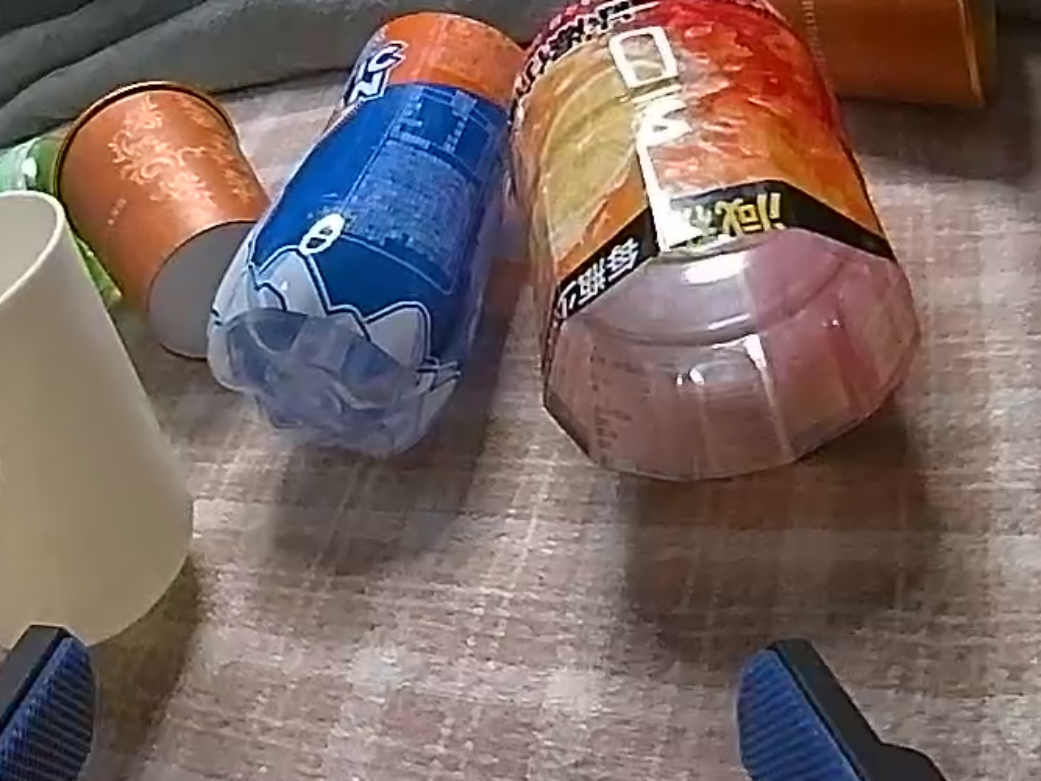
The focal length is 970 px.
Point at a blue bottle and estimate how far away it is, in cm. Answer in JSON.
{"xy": [345, 316], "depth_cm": 21.7}
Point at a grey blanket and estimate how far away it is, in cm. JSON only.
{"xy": [286, 5], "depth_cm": 39.0}
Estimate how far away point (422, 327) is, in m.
0.22
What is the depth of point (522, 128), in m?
0.22
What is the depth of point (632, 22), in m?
0.20
